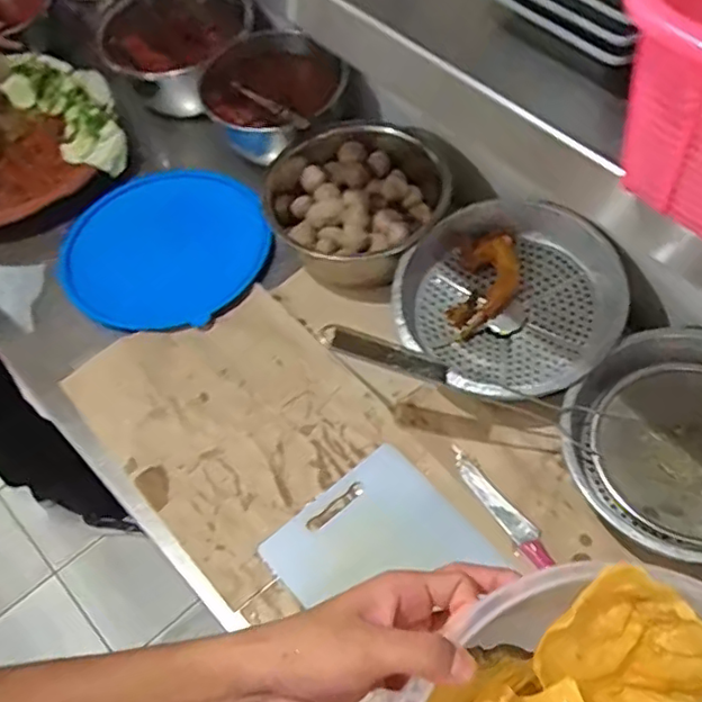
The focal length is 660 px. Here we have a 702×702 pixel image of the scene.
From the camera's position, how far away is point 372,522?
0.708 m

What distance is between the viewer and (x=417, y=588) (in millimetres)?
357

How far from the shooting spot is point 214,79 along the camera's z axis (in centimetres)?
103.7

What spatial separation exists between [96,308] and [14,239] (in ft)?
0.509

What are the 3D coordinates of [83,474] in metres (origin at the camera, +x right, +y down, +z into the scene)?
(-0.685, 0.326, 1.732)

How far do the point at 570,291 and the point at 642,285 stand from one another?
8.6 centimetres

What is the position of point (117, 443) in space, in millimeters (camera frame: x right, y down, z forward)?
(-276, 114, 800)

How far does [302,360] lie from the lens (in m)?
0.836

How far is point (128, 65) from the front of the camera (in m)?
1.107

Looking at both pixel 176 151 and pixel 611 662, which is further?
pixel 176 151

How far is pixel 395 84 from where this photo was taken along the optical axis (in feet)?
3.465

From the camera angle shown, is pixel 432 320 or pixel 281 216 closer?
pixel 432 320

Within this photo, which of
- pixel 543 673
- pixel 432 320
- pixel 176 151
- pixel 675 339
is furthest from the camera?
pixel 176 151

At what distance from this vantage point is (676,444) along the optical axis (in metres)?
0.676

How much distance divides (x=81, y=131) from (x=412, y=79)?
49.5cm

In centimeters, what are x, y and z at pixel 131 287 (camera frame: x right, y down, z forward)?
(-36.4, -10.0, 115.9)

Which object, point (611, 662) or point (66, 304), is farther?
point (66, 304)

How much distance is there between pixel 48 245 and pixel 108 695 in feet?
2.808

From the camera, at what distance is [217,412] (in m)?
0.824

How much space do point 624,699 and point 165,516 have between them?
51.7cm

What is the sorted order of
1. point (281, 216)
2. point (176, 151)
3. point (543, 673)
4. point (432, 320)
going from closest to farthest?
point (543, 673), point (432, 320), point (281, 216), point (176, 151)

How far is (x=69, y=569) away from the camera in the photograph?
5.453 ft

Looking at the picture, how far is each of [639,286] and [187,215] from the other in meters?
0.702
